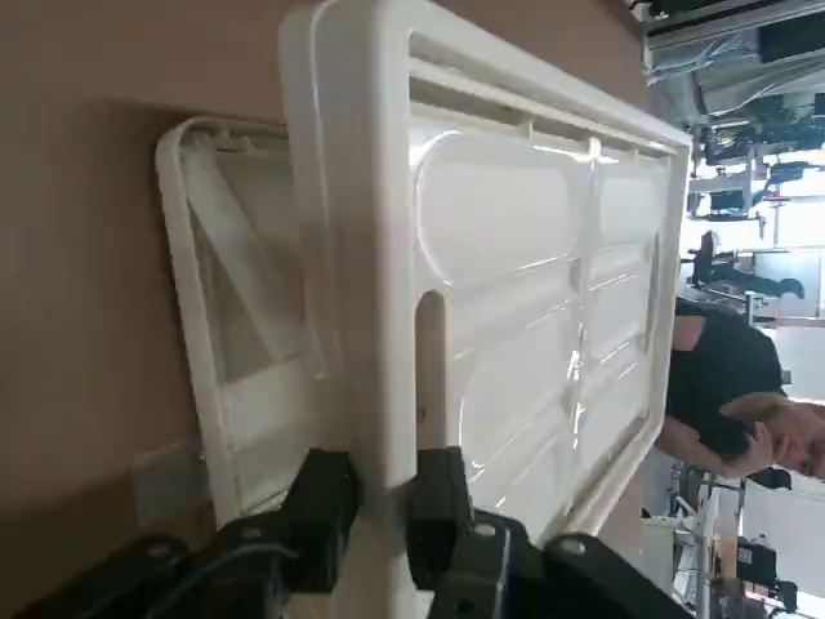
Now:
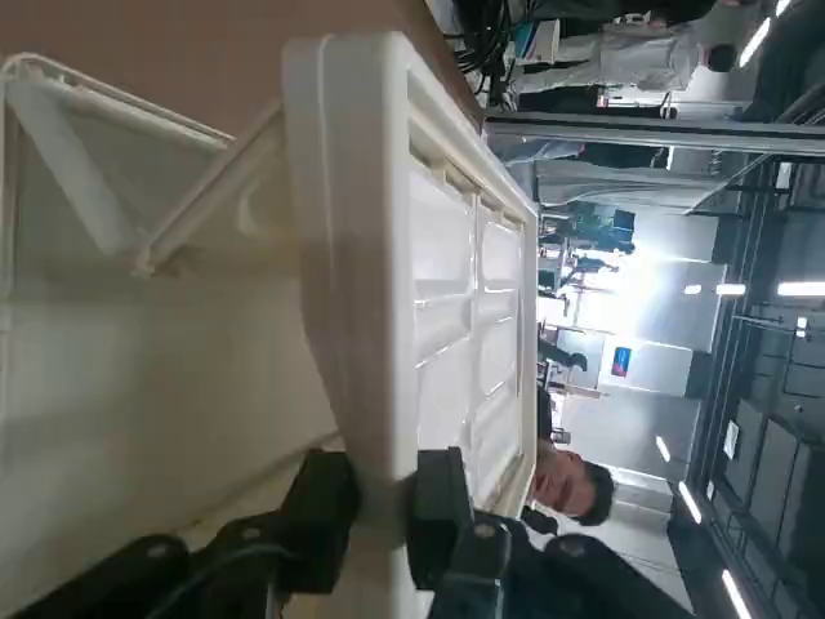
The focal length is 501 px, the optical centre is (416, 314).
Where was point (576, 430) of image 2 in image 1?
[799, 367]
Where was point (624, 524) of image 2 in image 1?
out of view
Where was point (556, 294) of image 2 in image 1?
[748, 215]
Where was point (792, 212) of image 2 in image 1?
out of view
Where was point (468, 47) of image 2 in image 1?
out of view
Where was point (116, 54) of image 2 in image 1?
[269, 91]
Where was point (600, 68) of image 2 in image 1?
out of view
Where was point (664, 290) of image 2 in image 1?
out of view
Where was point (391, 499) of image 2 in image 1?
moved
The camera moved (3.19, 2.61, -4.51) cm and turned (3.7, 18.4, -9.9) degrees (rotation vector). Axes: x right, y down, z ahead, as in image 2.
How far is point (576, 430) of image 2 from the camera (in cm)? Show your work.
Same point in image 1: (799, 367)
Lens distortion: small
Corrected for the turn = (799, 367) rotated by (-3.7, -18.4, 9.9) degrees = (577, 432)
Disparity in y = 432 − 430 = 2 px, too small to triangulate
Depth by eye ≈ 613.8 cm
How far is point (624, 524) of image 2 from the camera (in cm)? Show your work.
Same point in image 1: out of view, so can't triangulate
Depth by eye ≈ 580.0 cm
